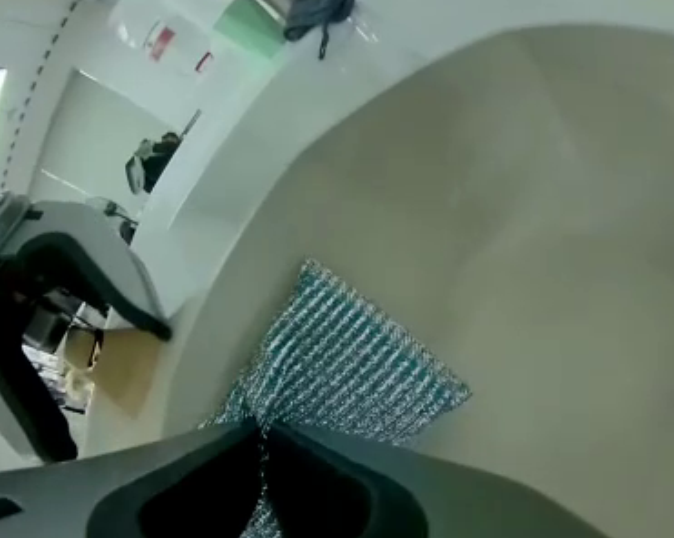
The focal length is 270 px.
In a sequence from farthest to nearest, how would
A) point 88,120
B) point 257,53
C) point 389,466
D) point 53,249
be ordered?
point 88,120
point 257,53
point 53,249
point 389,466

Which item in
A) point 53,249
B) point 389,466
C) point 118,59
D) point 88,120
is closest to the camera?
point 389,466

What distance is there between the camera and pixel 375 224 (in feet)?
0.45

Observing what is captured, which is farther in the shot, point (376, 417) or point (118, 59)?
point (118, 59)

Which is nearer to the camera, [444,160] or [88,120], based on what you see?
[444,160]

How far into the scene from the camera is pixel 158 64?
3.131ft

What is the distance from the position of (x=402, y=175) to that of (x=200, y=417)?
143mm

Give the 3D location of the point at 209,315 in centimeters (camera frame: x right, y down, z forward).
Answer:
(-5.5, 2.0, 11.0)

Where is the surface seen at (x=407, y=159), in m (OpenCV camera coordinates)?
(0.035, -0.052, 0.130)

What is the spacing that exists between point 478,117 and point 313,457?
155mm

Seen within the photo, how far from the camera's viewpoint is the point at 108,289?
0.302 feet

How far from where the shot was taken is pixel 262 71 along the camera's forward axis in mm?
316

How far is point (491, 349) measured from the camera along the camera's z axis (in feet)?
0.42

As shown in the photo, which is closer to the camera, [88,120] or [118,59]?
[118,59]

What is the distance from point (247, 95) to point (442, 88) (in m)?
0.28

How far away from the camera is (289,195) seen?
0.411 ft

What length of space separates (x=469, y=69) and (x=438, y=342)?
0.13 m

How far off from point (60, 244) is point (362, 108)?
161 millimetres

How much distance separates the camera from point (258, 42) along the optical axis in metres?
0.32

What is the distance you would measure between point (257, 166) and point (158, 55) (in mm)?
1276

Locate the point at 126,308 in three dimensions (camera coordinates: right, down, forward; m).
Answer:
(-0.089, 0.016, 0.094)

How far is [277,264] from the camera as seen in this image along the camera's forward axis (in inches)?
4.90

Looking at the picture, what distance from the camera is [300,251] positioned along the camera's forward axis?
129mm
